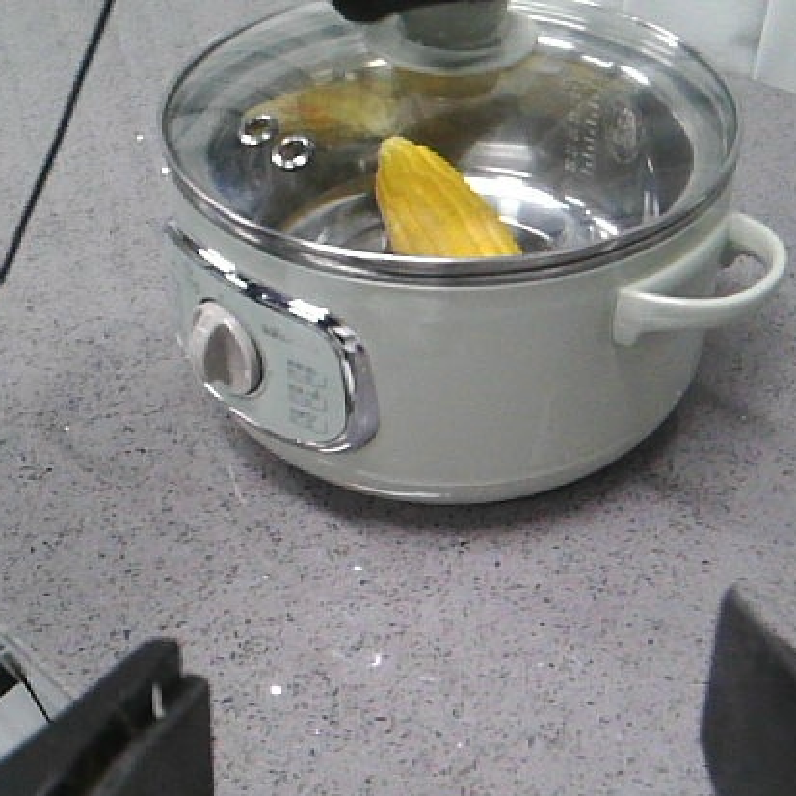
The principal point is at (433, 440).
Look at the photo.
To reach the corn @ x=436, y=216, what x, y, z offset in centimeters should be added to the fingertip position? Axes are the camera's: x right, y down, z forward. (-0.1, -13.2, 31.1)
